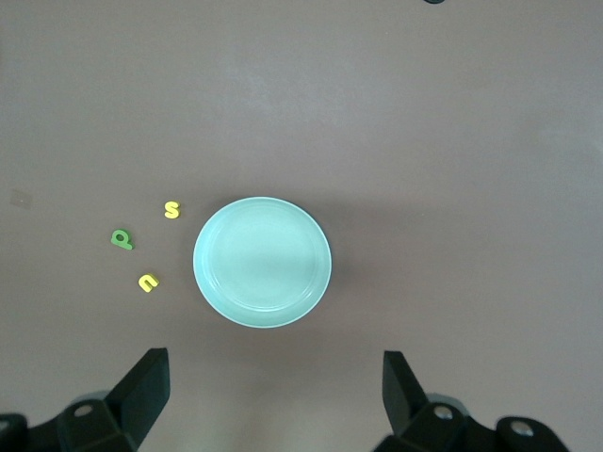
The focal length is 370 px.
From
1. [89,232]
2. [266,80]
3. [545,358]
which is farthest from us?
[545,358]

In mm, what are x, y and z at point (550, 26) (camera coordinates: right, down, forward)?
(329, -268, 482)

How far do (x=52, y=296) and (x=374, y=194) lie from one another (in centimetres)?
51.5

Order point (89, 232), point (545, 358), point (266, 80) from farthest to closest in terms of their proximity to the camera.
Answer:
point (545, 358)
point (89, 232)
point (266, 80)

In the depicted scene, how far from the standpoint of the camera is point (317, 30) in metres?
0.481

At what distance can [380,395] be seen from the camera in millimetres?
600

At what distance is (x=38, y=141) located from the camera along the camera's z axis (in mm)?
509

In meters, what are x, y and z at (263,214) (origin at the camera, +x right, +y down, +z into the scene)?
(-0.058, -0.019, 0.526)

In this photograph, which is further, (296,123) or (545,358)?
(545,358)

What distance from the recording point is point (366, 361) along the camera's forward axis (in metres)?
0.585

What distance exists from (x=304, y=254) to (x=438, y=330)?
248mm

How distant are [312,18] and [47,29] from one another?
35.0cm

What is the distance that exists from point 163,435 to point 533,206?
0.700 meters

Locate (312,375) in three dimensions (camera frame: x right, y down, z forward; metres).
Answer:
(0.014, 0.240, 0.591)

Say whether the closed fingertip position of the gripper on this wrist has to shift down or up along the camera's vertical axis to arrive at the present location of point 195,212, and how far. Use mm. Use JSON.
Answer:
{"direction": "up", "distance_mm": 82}

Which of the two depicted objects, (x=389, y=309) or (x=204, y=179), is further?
(x=389, y=309)

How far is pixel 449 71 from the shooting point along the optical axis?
493mm

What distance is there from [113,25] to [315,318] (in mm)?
499

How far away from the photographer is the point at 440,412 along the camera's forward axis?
0.103 metres

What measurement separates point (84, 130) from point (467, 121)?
0.537m

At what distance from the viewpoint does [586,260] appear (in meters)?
0.552

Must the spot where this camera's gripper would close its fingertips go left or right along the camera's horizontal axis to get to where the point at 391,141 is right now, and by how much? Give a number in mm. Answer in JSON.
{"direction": "right", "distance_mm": 134}

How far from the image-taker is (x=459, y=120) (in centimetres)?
50.7

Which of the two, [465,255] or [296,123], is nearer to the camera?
[296,123]

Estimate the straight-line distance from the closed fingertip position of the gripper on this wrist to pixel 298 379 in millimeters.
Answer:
468

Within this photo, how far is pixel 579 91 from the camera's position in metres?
0.500

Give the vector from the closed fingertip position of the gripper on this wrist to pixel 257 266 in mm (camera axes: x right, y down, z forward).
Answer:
(-58, -2, 382)
